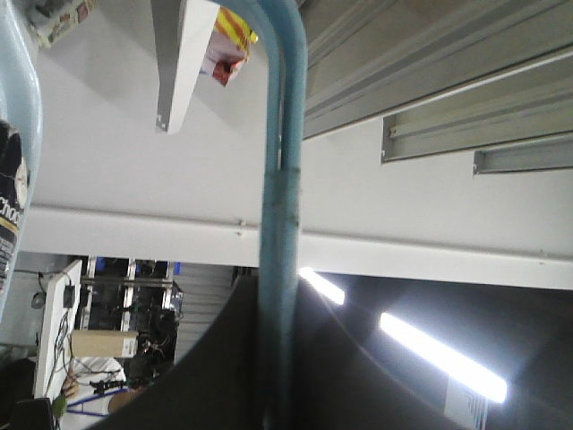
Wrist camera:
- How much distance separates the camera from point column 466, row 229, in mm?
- about 1395 millimeters
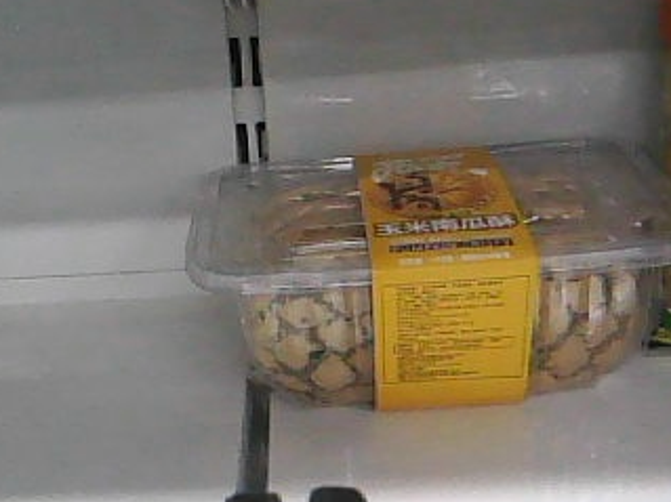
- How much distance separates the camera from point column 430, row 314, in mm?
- about 467 millimeters
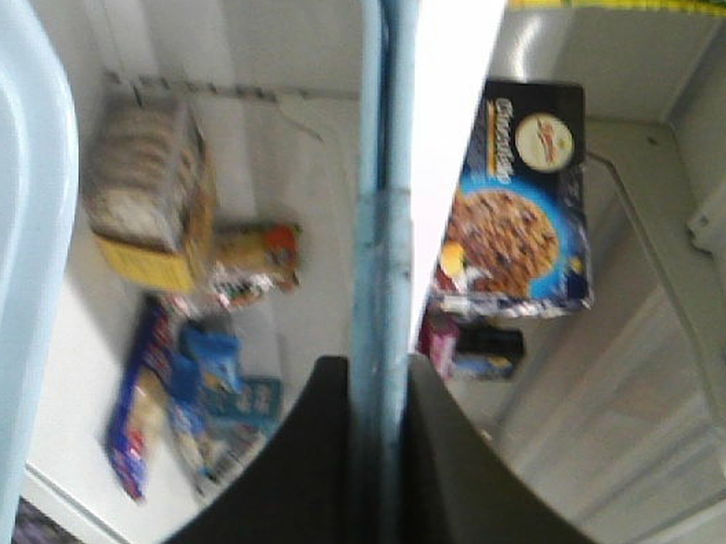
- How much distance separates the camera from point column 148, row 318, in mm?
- about 859 millimeters
